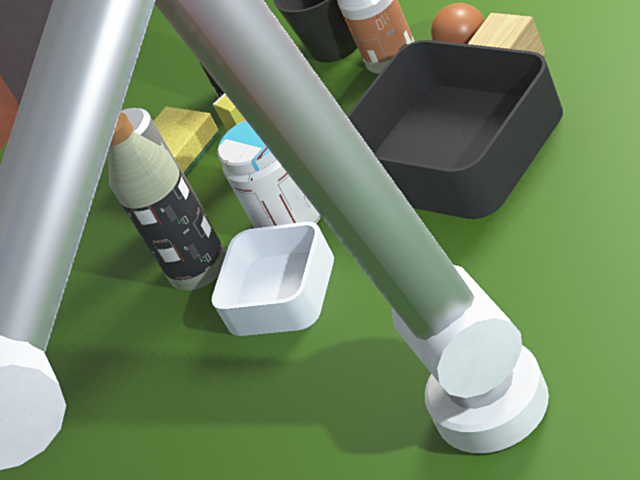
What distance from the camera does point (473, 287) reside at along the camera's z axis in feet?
3.83

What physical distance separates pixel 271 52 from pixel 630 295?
1.485ft

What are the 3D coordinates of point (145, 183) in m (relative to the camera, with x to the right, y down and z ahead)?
(-0.156, -0.051, 1.388)

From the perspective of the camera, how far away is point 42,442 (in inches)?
33.71

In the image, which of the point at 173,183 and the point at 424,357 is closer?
the point at 424,357

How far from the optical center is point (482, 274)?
4.416 ft

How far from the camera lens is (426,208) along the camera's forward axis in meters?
1.43

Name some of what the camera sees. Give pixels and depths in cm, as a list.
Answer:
- ball (456, 23): 153.3 cm
- bottle (163, 209): 140.8 cm

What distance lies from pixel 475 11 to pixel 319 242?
311mm

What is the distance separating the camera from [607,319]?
49.49 inches

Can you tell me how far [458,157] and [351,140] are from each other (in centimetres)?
46.0

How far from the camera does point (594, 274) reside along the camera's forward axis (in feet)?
4.26

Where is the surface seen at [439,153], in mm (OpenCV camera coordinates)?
(114, -83, 1478)

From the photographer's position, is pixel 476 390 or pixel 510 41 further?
pixel 510 41

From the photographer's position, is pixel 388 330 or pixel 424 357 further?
pixel 388 330

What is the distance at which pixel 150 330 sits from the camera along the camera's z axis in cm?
145.6

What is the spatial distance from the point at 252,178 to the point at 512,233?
9.51 inches

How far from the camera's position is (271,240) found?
144.6cm
